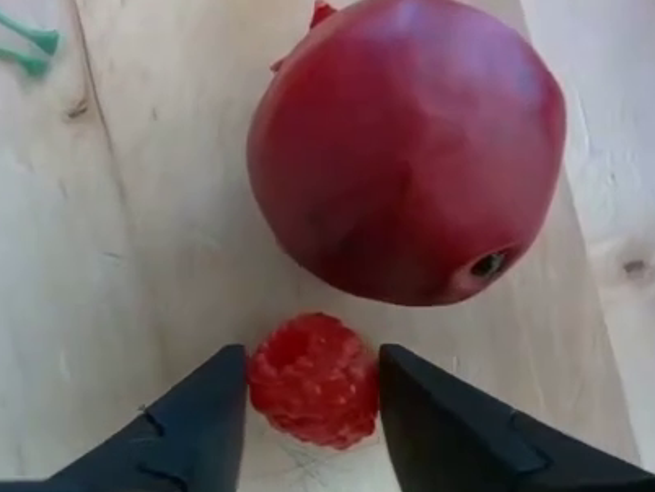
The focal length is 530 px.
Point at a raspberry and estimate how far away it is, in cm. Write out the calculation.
Position in the image: (313, 362)
Edge pixels: (312, 313), (312, 442)
Size in the image = 442 - 313 = 129 px
Actual size ~ 2.4 cm
Distance = focal length * actual size / size in the image = 530 * 2.4 / 129 = 9.9 cm
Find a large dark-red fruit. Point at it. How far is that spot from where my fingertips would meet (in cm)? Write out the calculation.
Where the fingertips would meet: at (322, 376), depth ~ 10.9 cm
Large dark-red fruit: at (408, 142), depth ~ 6.5 cm
Ahead = object depth - fingertip depth = 6.5 - 10.9 = -4.4 cm
Right of the fingertips ~ 0.6 cm
Down from the fingertips ~ -3.6 cm
Total distance = sqrt(ahead**2 + right**2 + down**2) = sqrt((-4.4)**2 + 0.6**2 + (-3.6)**2) = 5.7 cm
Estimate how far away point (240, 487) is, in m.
0.111
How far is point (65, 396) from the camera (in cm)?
10.8
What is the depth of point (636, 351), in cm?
11.2
